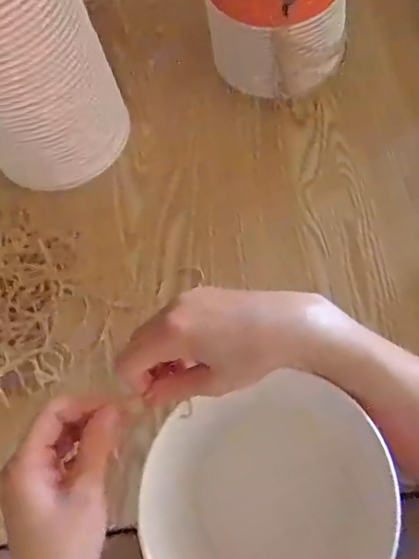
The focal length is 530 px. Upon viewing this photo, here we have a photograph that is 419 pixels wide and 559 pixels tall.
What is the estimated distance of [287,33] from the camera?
53.6 centimetres

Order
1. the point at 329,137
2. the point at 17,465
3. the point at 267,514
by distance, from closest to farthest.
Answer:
the point at 17,465 → the point at 267,514 → the point at 329,137

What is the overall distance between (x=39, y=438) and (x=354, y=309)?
31.5 cm

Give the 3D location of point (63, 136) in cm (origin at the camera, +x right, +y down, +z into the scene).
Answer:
(-16.3, -16.2, 59.4)

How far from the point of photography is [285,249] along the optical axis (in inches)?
21.93

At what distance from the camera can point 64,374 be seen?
21.17 inches

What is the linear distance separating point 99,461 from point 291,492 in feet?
0.622

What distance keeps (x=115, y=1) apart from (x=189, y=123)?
0.252 meters

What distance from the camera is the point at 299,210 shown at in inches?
22.37

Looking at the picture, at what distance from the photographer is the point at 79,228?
591 millimetres

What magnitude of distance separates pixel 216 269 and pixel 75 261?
15.0cm

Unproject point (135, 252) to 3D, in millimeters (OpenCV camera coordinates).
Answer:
(-78, -31, 577)

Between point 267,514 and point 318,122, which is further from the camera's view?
point 318,122

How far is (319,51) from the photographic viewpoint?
57.2 cm

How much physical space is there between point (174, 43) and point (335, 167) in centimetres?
29.1

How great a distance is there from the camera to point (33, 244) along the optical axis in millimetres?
581

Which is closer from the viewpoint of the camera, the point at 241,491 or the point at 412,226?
the point at 241,491

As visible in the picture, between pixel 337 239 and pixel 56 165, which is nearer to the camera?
pixel 337 239

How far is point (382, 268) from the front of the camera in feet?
1.757

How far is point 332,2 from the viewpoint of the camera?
0.542 metres

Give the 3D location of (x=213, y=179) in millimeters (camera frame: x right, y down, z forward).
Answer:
(5, -118, 607)

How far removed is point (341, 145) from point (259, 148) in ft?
0.320

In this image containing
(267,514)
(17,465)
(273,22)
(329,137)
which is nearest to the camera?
(17,465)
